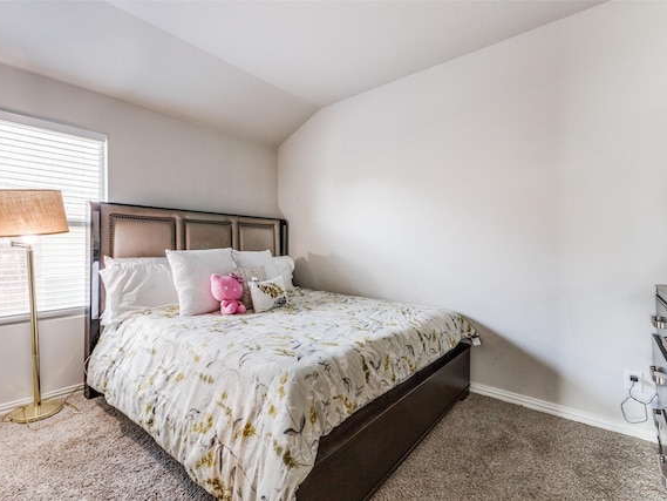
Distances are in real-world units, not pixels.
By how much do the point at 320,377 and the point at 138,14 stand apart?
8.09 ft

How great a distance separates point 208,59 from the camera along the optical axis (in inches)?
100

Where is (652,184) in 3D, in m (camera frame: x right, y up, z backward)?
(1.86, 0.38, -1.99)

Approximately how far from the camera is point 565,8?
2.13 metres

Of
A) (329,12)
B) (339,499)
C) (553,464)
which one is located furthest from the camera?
(329,12)

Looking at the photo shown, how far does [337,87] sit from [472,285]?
217 centimetres

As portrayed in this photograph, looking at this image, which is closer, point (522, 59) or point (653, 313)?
point (653, 313)

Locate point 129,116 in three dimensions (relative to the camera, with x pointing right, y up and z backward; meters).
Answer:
(-1.72, 1.12, -2.68)

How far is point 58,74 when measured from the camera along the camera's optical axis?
225cm

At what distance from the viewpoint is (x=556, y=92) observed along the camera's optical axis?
2247mm

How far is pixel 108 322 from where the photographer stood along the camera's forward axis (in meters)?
2.22

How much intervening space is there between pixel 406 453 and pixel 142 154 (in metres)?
2.97

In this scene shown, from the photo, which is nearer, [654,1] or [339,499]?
[339,499]

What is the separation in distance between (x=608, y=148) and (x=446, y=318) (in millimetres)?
1458

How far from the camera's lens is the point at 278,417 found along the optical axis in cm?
113

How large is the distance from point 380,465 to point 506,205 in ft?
6.29

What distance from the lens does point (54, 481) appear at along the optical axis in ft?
4.94

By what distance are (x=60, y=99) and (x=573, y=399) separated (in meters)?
4.15

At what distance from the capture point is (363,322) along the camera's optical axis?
2021 mm

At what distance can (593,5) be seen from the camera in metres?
2.11

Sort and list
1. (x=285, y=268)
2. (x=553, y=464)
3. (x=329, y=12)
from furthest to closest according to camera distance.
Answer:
(x=285, y=268), (x=329, y=12), (x=553, y=464)

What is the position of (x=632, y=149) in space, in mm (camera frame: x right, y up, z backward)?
(1786, 605, -2032)
